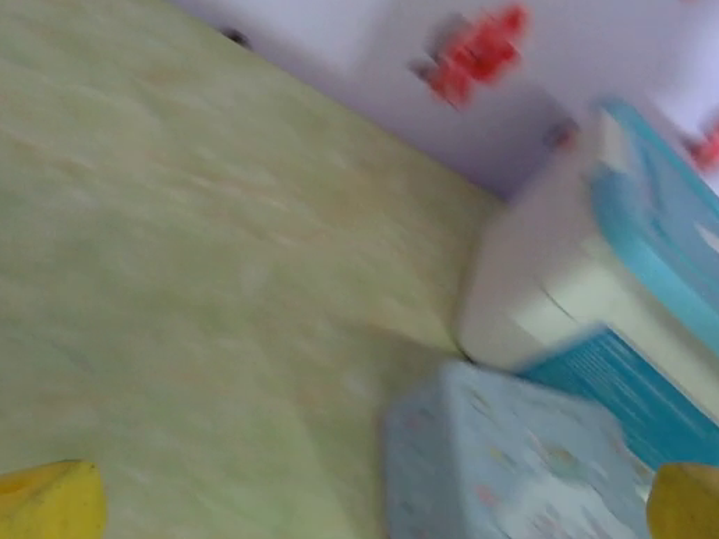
The estimated depth of the point at (213, 105) from the camera is 0.443 meters.
The distance from the camera to the point at (422, 222) exceeds that to the point at (615, 351) by 0.142 meters.
Measured in 3D, the distance from the point at (551, 405) to the point at (293, 309) is 0.187 meters.
The straight-line distance between the point at (615, 351) and the point at (413, 453) is 0.177 meters.
In camera coordinates, the point at (551, 405) has a depth of 0.364 meters.
A string stretched from the point at (422, 222) to the point at (213, 105) would measure 0.219 meters.
The distance between the lens and the point at (236, 298) is 0.355 meters.
The camera is separated from the point at (293, 309) by 0.378 meters.
